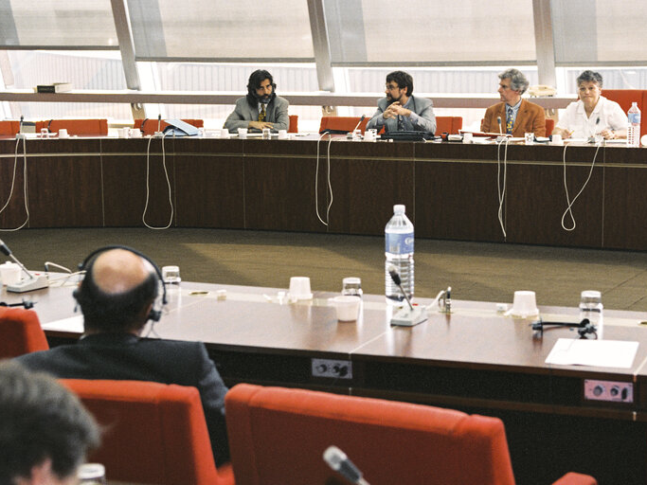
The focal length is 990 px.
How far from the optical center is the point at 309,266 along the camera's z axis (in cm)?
687

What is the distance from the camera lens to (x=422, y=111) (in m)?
7.89

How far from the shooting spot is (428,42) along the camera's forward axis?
35.3 feet

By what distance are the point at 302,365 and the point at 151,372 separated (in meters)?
0.72

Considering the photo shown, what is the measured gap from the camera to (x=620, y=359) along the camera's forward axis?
2794mm

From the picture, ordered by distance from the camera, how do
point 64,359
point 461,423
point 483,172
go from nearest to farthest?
point 461,423 < point 64,359 < point 483,172

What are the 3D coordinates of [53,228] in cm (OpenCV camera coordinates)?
(-232, -12, 852)

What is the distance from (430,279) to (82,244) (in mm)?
2907

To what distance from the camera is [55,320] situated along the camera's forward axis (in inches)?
135

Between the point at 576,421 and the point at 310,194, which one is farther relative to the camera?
the point at 310,194

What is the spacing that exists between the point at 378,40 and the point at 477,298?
5674mm

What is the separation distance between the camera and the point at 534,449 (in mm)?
2956

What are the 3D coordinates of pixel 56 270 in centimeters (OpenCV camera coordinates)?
(-181, 19, 672)

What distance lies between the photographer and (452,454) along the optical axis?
1777 mm

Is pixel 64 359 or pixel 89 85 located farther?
pixel 89 85

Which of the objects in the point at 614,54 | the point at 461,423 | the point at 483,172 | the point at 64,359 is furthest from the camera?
the point at 614,54

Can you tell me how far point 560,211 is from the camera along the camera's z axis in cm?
727

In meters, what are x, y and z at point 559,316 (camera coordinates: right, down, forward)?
(0.78, 0.25, 3.31)

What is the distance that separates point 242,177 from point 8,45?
5726 millimetres

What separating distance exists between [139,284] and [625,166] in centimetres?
527

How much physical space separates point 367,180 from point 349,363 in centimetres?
493

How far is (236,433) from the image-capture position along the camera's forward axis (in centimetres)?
201

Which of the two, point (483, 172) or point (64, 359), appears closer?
point (64, 359)
